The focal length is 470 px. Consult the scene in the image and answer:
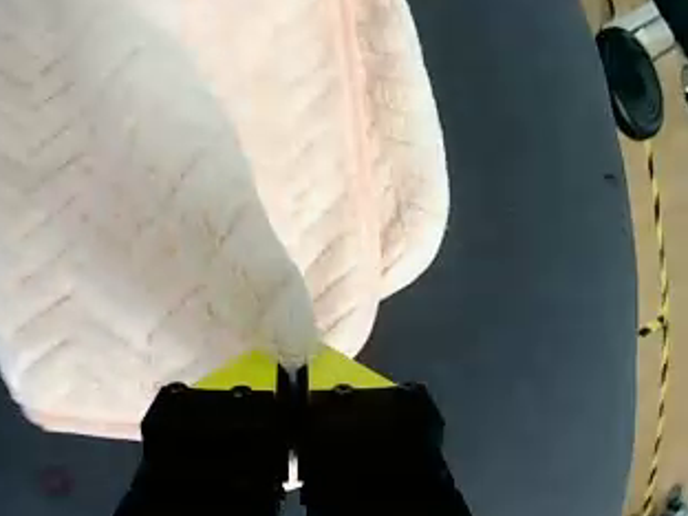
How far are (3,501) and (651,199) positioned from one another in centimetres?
184.4

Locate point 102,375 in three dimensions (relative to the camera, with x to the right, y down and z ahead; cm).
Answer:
(-8.2, 4.4, 14.3)

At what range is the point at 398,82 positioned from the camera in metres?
0.223

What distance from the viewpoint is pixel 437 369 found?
0.805 ft

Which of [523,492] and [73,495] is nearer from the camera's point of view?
[73,495]

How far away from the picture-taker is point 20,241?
0.457 feet

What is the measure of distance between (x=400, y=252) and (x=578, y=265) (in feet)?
0.479

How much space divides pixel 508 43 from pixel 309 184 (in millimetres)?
177

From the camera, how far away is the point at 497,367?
0.261 metres

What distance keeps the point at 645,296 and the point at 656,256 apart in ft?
0.528

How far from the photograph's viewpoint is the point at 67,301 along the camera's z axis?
14.2 cm

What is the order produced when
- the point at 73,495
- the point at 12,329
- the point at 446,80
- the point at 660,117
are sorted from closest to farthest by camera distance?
the point at 12,329
the point at 73,495
the point at 446,80
the point at 660,117

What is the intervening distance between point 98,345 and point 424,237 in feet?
0.523

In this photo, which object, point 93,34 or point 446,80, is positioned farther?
point 446,80

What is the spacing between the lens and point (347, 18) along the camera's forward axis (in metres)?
0.213

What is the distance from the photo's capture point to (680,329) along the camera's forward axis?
1.517 m

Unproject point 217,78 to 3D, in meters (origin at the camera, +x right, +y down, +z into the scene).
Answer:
(-0.055, -0.077, 0.186)

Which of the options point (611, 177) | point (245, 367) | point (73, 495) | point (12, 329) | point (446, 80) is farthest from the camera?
point (611, 177)

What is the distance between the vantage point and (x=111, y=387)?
143 millimetres

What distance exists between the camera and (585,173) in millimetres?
293

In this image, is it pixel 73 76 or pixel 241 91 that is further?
pixel 241 91

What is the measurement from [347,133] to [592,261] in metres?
0.202

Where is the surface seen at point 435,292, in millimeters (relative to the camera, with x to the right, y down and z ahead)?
(49, 19, 244)
